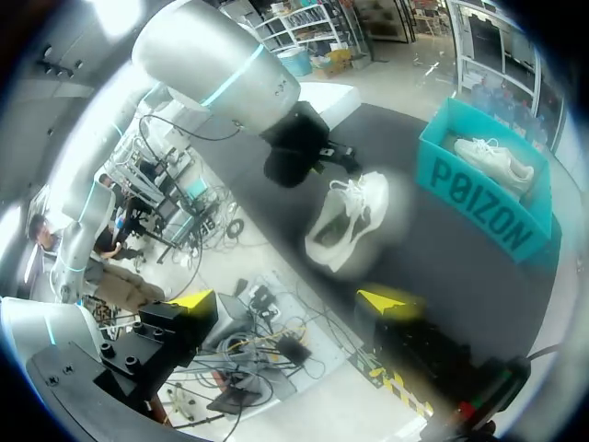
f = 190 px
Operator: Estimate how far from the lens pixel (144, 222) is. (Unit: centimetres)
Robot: approximately 275.1 cm
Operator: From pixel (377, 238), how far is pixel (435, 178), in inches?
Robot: approximately 8.7 in
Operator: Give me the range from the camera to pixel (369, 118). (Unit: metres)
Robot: approximately 0.641 m
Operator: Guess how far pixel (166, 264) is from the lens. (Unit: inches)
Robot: approximately 80.9 in
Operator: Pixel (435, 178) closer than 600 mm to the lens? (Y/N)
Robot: Y
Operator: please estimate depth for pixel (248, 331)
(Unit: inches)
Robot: approximately 43.0 in
